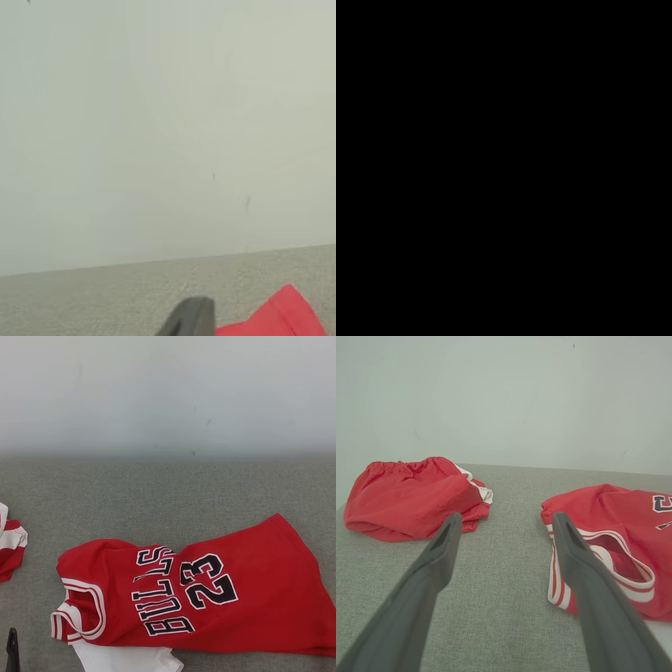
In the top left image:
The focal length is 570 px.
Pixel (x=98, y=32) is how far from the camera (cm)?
67.9 centimetres

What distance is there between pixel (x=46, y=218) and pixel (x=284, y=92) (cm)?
33.1 centimetres

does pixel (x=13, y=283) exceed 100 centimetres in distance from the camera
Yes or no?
no

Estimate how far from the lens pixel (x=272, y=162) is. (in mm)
645 millimetres

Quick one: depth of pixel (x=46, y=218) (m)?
0.755 metres

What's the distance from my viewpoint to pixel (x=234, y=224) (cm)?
67.7 centimetres

